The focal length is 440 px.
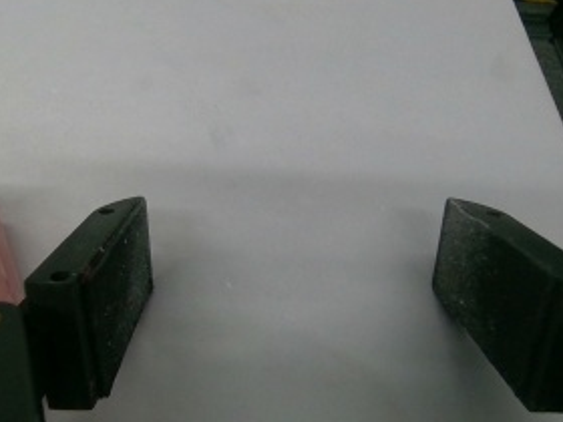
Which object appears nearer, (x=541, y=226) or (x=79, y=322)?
(x=79, y=322)

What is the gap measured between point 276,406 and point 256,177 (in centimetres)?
5.7

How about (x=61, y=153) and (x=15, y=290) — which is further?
(x=61, y=153)

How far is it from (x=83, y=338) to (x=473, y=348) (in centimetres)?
8.2

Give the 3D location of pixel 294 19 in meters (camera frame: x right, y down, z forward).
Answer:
(0.004, -0.065, 0.149)

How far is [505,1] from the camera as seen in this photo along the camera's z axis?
15.9cm

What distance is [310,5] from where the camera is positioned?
15.3 cm

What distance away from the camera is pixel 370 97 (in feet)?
0.44

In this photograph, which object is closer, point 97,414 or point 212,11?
point 97,414

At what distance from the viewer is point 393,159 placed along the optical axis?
123mm

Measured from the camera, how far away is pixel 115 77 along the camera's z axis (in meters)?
0.13

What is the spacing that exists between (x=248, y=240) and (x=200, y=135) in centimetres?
3.5

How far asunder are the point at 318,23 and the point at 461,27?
4.8 centimetres

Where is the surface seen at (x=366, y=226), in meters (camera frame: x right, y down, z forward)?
(0.022, 0.004, 0.113)

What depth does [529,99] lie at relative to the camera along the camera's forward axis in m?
0.14

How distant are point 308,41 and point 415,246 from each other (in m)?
0.08

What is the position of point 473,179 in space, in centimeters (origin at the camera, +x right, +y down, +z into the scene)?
(5.2, -0.8, 12.2)

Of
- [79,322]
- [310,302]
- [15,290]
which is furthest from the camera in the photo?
[310,302]

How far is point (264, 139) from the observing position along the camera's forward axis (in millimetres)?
124

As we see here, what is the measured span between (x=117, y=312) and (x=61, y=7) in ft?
0.41

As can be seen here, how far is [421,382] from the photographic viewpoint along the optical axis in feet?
0.32

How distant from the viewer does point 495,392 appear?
9.6cm

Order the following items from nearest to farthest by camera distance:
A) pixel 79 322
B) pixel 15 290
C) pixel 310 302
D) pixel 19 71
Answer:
1. pixel 79 322
2. pixel 15 290
3. pixel 310 302
4. pixel 19 71
